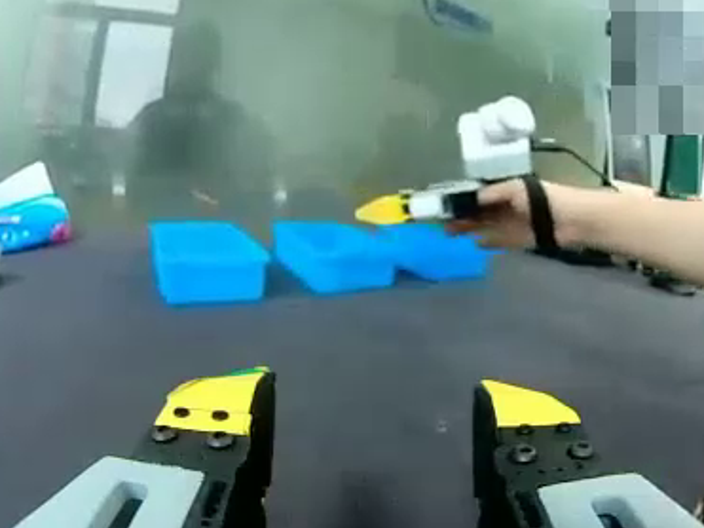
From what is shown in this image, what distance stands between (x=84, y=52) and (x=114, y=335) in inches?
18.18

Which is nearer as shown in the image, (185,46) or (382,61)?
(185,46)

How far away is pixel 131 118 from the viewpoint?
54.0 cm

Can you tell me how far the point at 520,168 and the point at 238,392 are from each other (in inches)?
12.59

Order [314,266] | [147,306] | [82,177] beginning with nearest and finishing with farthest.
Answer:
[147,306] < [314,266] < [82,177]

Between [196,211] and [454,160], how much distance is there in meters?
0.575

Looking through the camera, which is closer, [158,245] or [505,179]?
[505,179]

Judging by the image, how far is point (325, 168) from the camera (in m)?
0.736

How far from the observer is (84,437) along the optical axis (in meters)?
0.186

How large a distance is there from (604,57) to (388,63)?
98.3 centimetres

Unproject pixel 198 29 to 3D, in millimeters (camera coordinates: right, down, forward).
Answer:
(-259, -369, 540)

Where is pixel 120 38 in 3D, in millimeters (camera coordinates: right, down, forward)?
(-375, -335, 484)

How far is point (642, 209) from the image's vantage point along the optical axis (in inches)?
11.35

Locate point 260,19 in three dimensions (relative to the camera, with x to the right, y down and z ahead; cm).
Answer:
(-16.4, -40.8, 58.4)

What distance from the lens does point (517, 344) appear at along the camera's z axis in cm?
38.6

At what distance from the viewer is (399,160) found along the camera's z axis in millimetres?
810

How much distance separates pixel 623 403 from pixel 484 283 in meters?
0.322

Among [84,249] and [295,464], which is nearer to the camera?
[295,464]

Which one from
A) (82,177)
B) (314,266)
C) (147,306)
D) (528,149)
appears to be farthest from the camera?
(82,177)

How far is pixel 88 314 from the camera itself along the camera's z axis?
32.8 centimetres

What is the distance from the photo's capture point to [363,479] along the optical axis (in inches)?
8.07

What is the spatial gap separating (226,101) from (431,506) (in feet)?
2.067

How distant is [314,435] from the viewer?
23.9 cm
